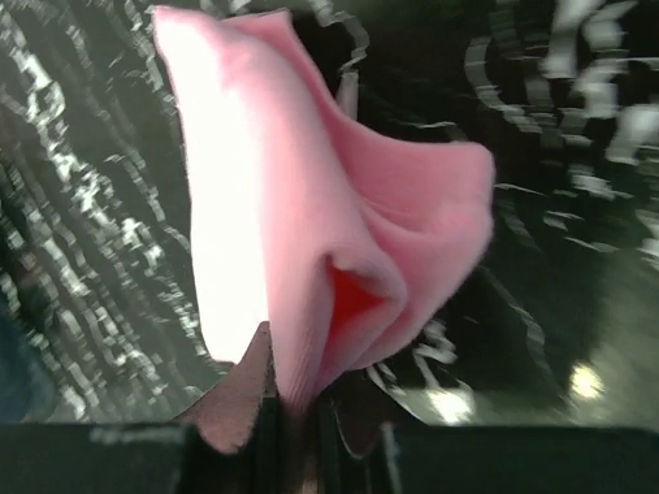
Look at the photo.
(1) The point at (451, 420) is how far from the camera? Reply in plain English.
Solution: I'd say 26.7 cm.
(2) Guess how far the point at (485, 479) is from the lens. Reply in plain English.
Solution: It's about 3.2 cm away.
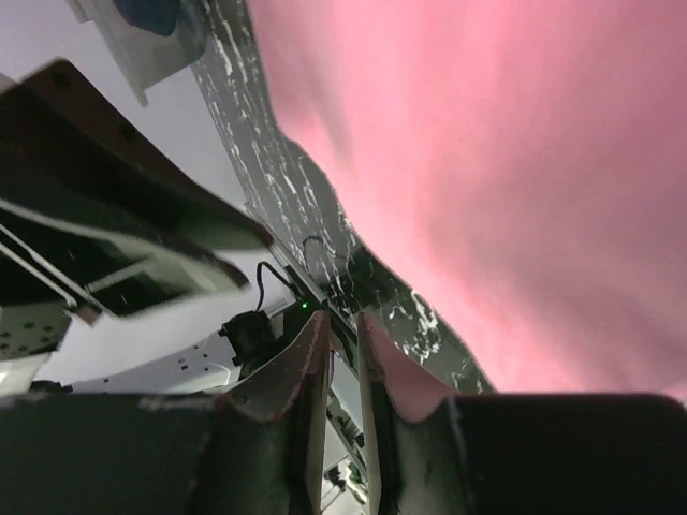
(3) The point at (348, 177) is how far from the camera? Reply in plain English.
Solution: I'd say 19.8 cm.
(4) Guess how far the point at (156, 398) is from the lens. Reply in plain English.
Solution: It's about 3.4 cm away.
